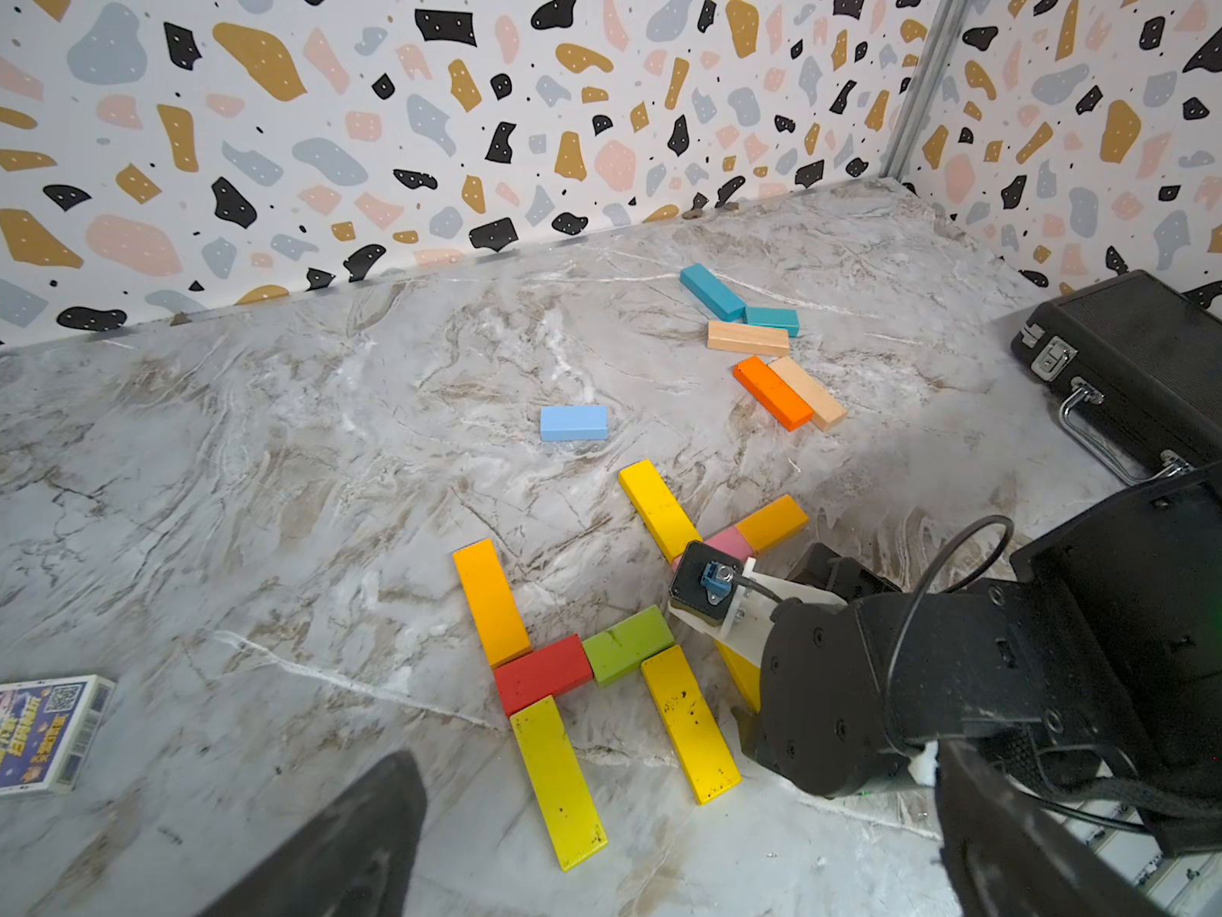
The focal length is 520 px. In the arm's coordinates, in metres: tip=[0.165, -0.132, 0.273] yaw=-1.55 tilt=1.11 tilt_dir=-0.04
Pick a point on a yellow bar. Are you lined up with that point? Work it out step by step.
Yellow bar: at (575, 829)
Going straight down, the gripper lands at: (625, 858)
Error right in the picture ~ -0.031 m
Error up in the picture ~ 0.013 m
Picture right, in the arm's axes = (cos(yaw), sin(yaw)) = (cos(-1.55), sin(-1.55)) = (0.021, -1.000)
Picture up, in the arm's axes = (-sin(yaw), cos(yaw)) = (1.000, 0.021)
Move = error right * picture right + error up * picture up = -0.031 * (0.021, -1.000) + 0.013 * (1.000, 0.021) = (0.012, 0.031) m
Goal = tip + move = (0.165, -0.132) + (0.012, 0.031) = (0.177, -0.101) m
Distance to move = sqrt(0.012**2 + 0.031**2) = 0.033 m
Lined up (within 0.02 m)? 0.033 >= 0.02, so no
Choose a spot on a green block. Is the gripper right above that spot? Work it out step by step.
Green block: at (636, 640)
Going straight down, the gripper lands at: (625, 858)
Error right in the picture ~ 0.001 m
Error up in the picture ~ 0.118 m
Picture right, in the arm's axes = (cos(yaw), sin(yaw)) = (cos(-1.55), sin(-1.55)) = (0.021, -1.000)
Picture up, in the arm's axes = (-sin(yaw), cos(yaw)) = (1.000, 0.021)
Move = error right * picture right + error up * picture up = 0.001 * (0.021, -1.000) + 0.118 * (1.000, 0.021) = (0.118, 0.001) m
Goal = tip + move = (0.165, -0.132) + (0.118, 0.001) = (0.283, -0.131) m
Distance to move = sqrt(0.118**2 + 0.001**2) = 0.118 m
Lined up (within 0.02 m)? 0.118 >= 0.02, so no
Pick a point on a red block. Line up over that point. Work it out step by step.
Red block: at (549, 671)
Going straight down, the gripper lands at: (625, 858)
Error right in the picture ~ -0.056 m
Error up in the picture ~ 0.096 m
Picture right, in the arm's axes = (cos(yaw), sin(yaw)) = (cos(-1.55), sin(-1.55)) = (0.021, -1.000)
Picture up, in the arm's axes = (-sin(yaw), cos(yaw)) = (1.000, 0.021)
Move = error right * picture right + error up * picture up = -0.056 * (0.021, -1.000) + 0.096 * (1.000, 0.021) = (0.095, 0.058) m
Goal = tip + move = (0.165, -0.132) + (0.095, 0.058) = (0.260, -0.074) m
Distance to move = sqrt(0.095**2 + 0.058**2) = 0.111 m
Lined up before the move (within 0.02 m)? 0.111 >= 0.02, so no
